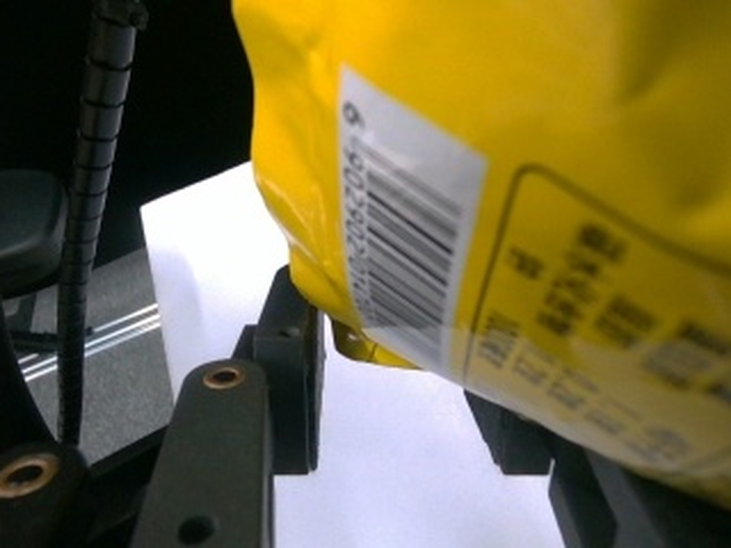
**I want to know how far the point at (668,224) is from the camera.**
approximately 3.8 cm

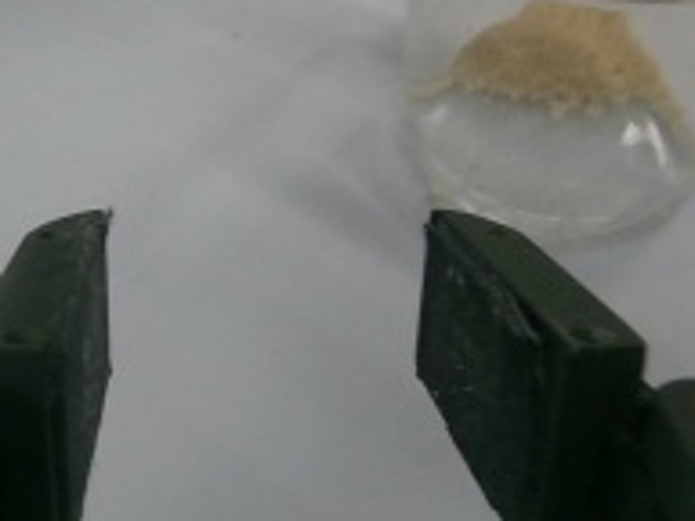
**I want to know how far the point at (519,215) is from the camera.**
approximately 20.8 cm

